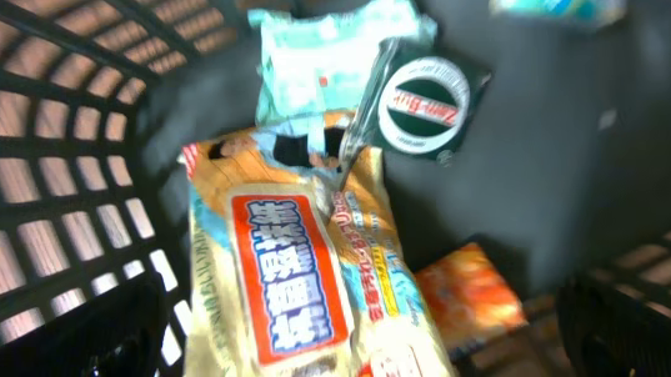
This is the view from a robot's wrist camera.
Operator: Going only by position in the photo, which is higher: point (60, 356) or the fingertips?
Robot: The fingertips.
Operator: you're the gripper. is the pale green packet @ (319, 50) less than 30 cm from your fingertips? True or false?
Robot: True.
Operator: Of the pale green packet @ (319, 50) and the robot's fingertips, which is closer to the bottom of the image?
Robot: The robot's fingertips.
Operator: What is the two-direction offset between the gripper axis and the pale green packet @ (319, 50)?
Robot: 2.3 cm left, 2.2 cm up.
